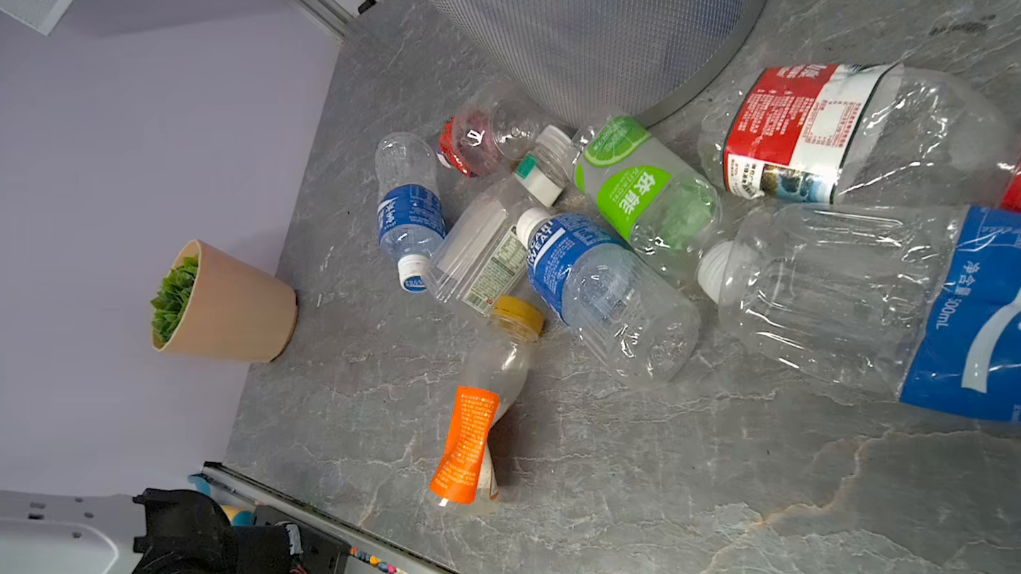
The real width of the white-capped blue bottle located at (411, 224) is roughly 0.061 m.
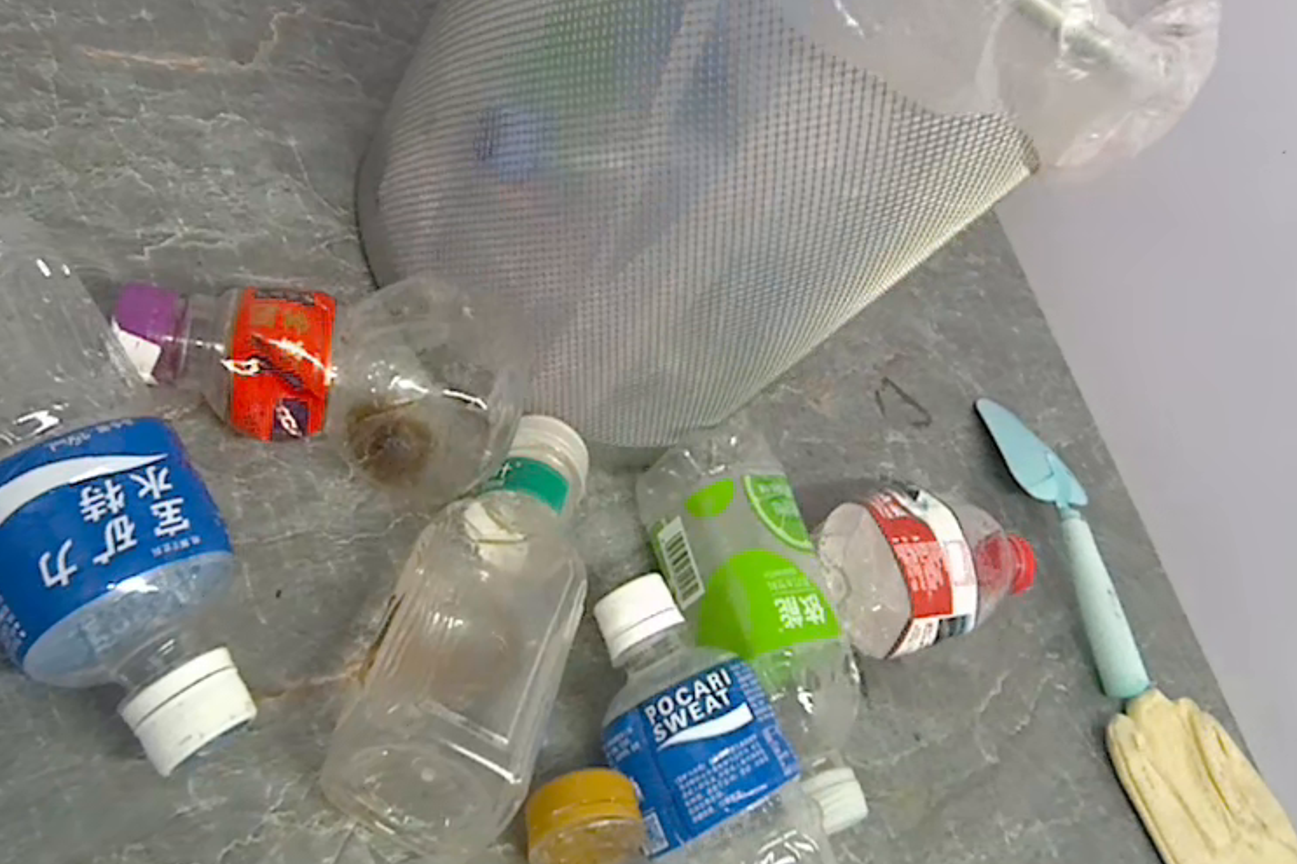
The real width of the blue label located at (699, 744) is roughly 0.056 m.
